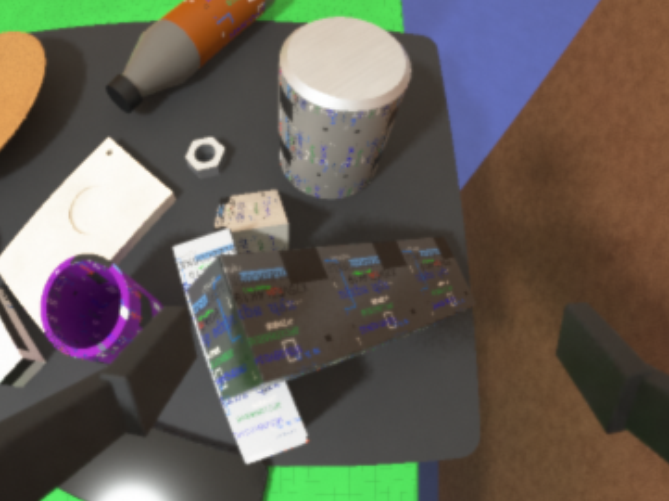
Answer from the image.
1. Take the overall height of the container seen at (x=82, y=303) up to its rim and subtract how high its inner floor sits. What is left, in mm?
Around 71 millimeters
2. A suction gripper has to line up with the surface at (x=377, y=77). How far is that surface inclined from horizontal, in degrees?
Around 0°
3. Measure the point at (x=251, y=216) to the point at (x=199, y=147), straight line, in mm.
Around 88 millimeters
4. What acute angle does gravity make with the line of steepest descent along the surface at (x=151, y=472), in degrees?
Around 90°
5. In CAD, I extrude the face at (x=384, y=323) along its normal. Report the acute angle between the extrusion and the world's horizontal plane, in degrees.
Around 54°
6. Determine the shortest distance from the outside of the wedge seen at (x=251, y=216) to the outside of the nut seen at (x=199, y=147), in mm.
Around 19 millimeters
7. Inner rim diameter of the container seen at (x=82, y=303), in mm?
Around 45 millimeters
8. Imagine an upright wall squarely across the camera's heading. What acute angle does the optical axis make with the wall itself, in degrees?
Around 20°
